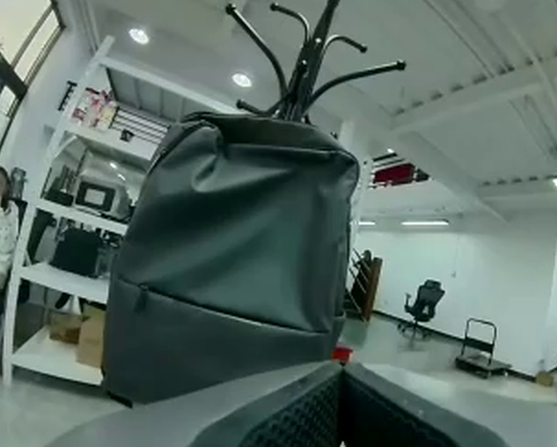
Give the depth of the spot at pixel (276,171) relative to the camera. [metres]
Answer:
0.37 m
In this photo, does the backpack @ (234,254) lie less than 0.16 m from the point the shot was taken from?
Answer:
no
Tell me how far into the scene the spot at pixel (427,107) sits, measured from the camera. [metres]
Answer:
2.31 m
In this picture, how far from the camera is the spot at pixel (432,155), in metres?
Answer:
3.03 m
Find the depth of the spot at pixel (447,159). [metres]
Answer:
3.13 m
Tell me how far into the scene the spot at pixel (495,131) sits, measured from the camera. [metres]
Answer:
2.24 m
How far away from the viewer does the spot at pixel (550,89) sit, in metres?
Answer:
1.24 m
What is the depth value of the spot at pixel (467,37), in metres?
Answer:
1.45 m
